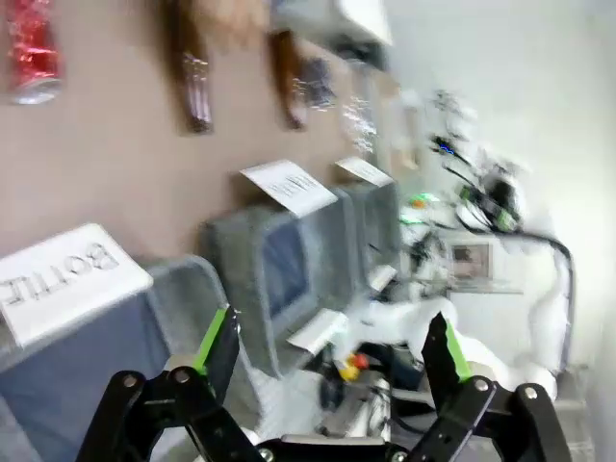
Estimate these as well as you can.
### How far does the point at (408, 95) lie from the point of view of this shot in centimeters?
222.2

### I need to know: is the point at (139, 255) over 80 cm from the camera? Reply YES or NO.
NO

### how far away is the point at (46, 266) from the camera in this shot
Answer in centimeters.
23.6

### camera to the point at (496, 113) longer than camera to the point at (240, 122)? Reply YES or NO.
YES

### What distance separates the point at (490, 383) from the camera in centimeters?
9.3

